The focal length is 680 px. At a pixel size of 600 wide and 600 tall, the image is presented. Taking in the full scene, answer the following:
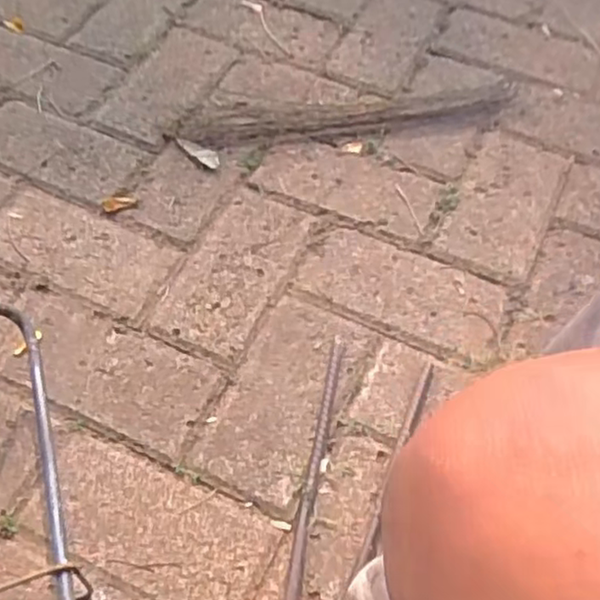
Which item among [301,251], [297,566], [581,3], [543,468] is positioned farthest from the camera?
[581,3]

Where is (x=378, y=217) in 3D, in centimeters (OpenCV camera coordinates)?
(8.1, -8.5, 73.1)

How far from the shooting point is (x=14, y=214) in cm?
69.2

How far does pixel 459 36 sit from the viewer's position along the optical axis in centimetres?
91.4

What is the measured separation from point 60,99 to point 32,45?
10.5 centimetres

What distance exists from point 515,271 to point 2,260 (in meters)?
0.514

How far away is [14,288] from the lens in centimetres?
64.6

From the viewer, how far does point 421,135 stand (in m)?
0.795

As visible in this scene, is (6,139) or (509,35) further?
(509,35)

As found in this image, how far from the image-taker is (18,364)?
1.991ft

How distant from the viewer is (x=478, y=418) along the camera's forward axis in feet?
0.612

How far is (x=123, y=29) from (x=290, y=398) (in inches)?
21.24

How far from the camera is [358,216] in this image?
28.82 inches

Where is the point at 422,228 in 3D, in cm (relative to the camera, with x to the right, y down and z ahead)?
(12.7, -7.4, 72.9)

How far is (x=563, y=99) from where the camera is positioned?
0.855 metres

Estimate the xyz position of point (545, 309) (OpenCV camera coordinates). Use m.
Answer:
(0.236, 0.011, 0.679)

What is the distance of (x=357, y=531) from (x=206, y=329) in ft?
0.755

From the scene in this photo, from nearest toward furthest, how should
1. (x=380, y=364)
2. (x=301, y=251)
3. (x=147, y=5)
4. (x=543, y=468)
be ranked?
(x=543, y=468)
(x=380, y=364)
(x=301, y=251)
(x=147, y=5)

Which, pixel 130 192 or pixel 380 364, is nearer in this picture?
pixel 380 364

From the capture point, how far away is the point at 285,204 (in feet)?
2.401

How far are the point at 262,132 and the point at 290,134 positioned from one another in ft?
0.104

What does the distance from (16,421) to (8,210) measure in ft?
0.788

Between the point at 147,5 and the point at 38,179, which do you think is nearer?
the point at 38,179
